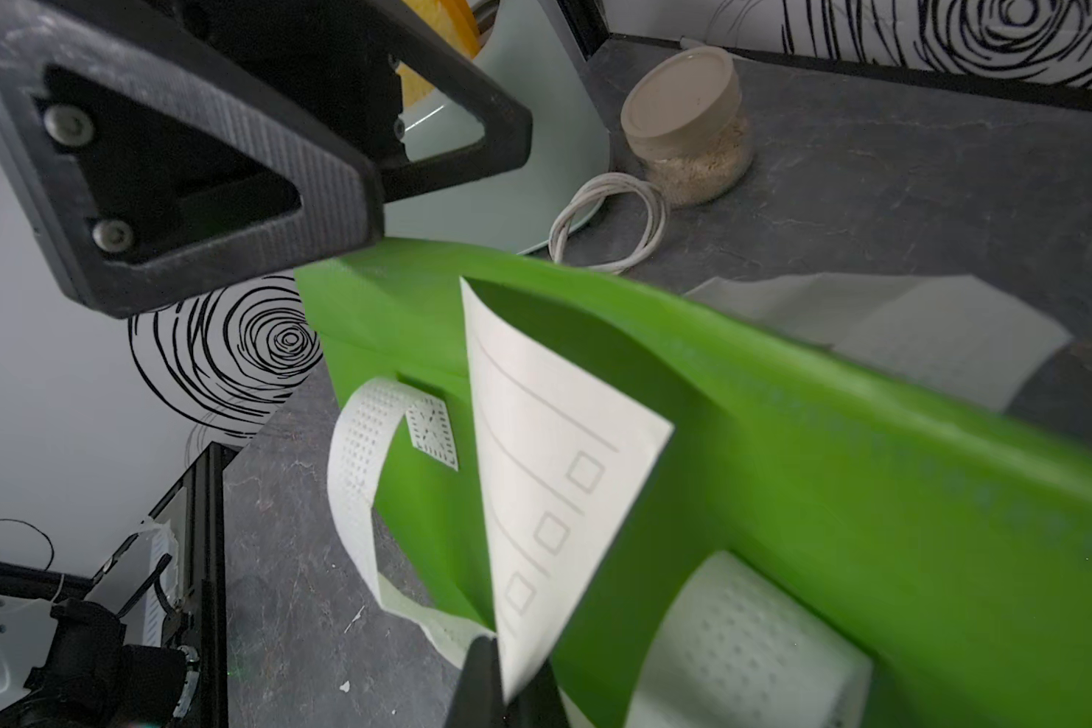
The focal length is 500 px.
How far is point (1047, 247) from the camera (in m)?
0.24
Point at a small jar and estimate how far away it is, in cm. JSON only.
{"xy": [681, 112], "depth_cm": 33.5}
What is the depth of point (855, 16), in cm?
36.9
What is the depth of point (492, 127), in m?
0.14
